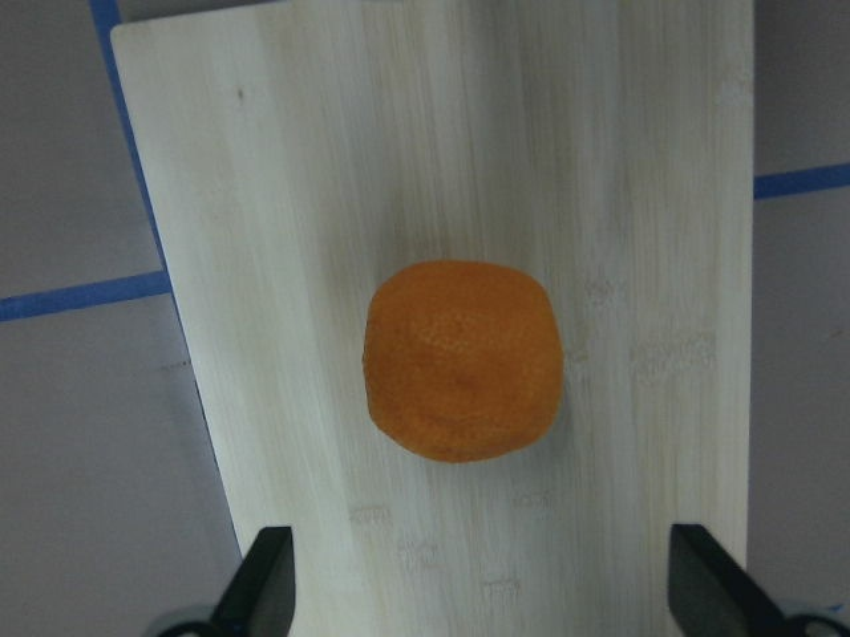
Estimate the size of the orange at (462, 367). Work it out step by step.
True span ~ 6.9 cm
Opposite edges: (462, 262), (462, 461)
Span in the image = 461 - 262 = 199 px
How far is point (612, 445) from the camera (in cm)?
27.5
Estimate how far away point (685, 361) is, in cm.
26.7
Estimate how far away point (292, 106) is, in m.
0.228
